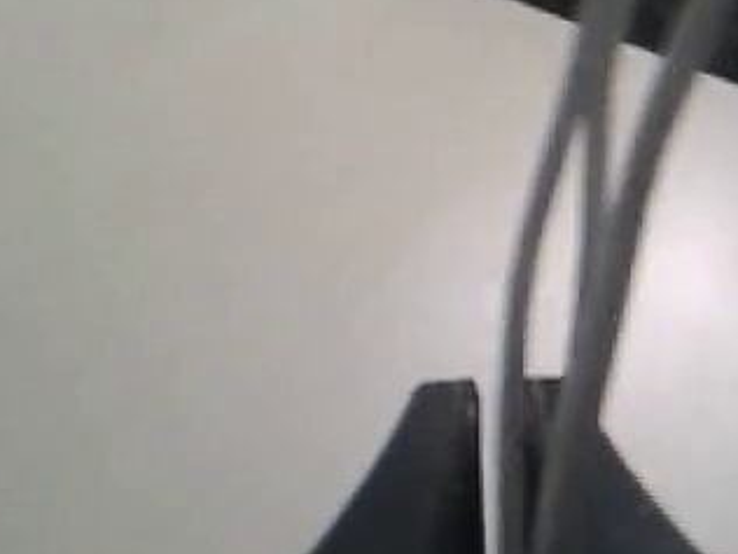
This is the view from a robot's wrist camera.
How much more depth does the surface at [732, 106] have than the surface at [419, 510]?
In this image, the surface at [732, 106] is behind the surface at [419, 510] by roughly 67.5 cm.
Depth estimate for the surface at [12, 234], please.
Seen from the camera, the surface at [12, 234] lies at a depth of 52.4 cm.
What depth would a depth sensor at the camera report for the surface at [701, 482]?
The camera sees the surface at [701, 482] at a depth of 48.2 cm.
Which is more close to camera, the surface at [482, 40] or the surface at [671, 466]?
Of the surface at [482, 40] and the surface at [671, 466], nearest the camera position is the surface at [671, 466].
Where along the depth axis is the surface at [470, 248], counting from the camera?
Along the camera's viewing axis, the surface at [470, 248] is 58.1 cm out.
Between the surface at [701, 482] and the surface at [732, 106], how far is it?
Between the surface at [732, 106] and the surface at [701, 482], the distance is 36.5 cm.
